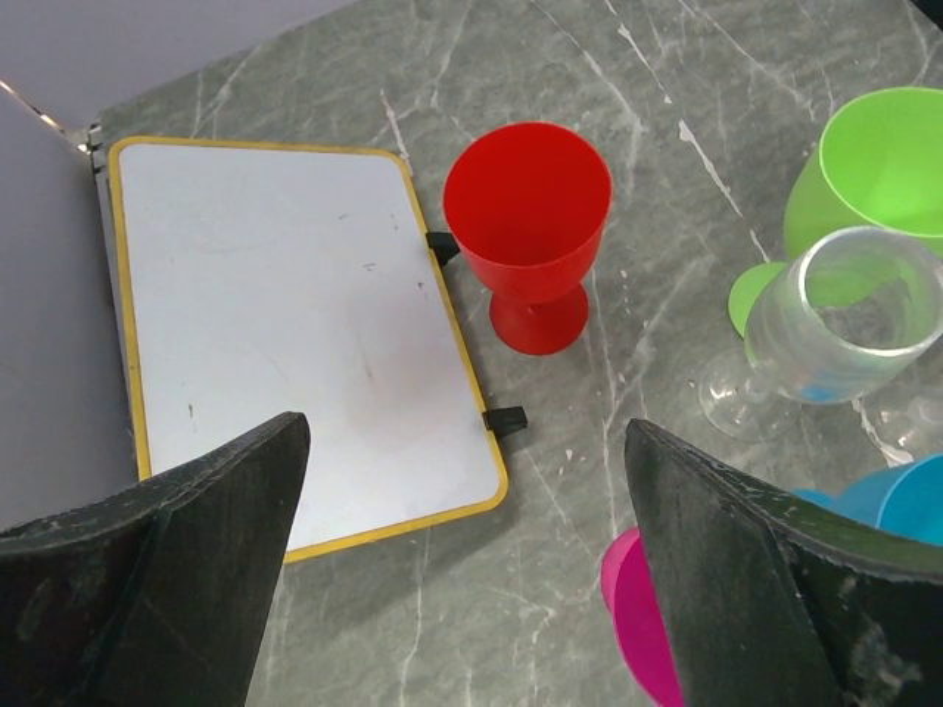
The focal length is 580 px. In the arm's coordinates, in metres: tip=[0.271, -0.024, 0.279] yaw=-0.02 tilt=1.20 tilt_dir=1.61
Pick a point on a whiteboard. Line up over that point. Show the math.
Whiteboard: pixel (280, 279)
Going straight down, the gripper lands at: (534, 507)
Error right in the picture ≈ -0.160 m
Error up in the picture ≈ 0.141 m
Picture right, in the arm's axes = (cos(yaw), sin(yaw)) = (cos(-0.02), sin(-0.02)) = (1.000, -0.020)
Picture up, in the arm's axes = (-sin(yaw), cos(yaw)) = (0.020, 1.000)
Move = error right × picture right + error up × picture up = -0.160 × (1.000, -0.020) + 0.141 × (0.020, 1.000) = (-0.157, 0.144) m
New position = tip + move = (0.271, -0.024) + (-0.157, 0.144) = (0.114, 0.120) m
Distance to move = √((-0.157)² + 0.144²) = 0.213 m
Lined up to begin with (within 0.02 m)? 0.213 ≥ 0.02, so no
